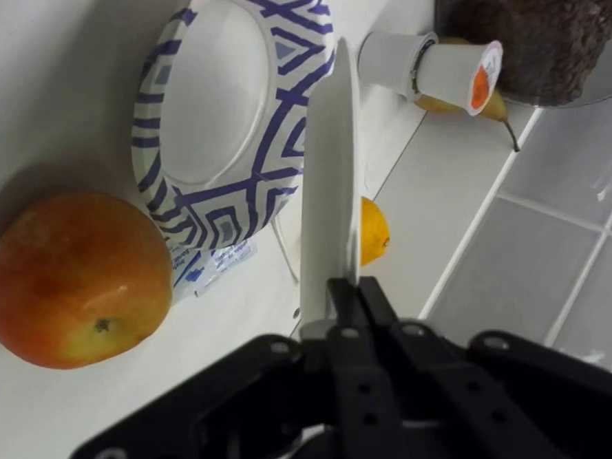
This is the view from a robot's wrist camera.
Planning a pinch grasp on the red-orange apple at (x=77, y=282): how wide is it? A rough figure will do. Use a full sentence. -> The breadth of the red-orange apple at (x=77, y=282) is about 0.07 m.
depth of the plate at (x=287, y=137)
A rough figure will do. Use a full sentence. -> Looking through the camera, the plate at (x=287, y=137) is about 0.34 m away.
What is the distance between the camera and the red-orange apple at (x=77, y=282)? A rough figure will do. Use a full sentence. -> From the lens, the red-orange apple at (x=77, y=282) is about 0.20 m away.
